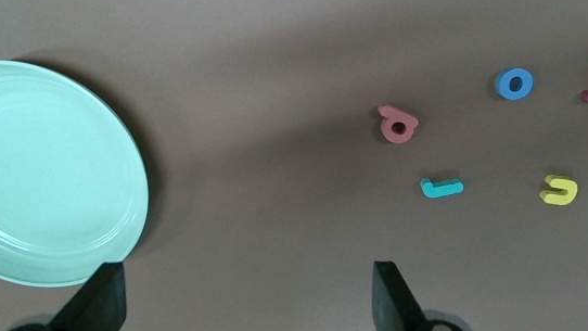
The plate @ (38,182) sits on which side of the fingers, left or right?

left

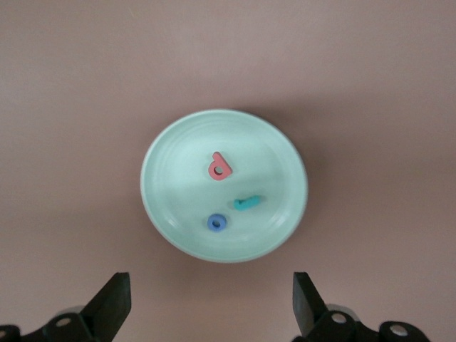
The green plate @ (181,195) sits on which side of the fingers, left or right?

left

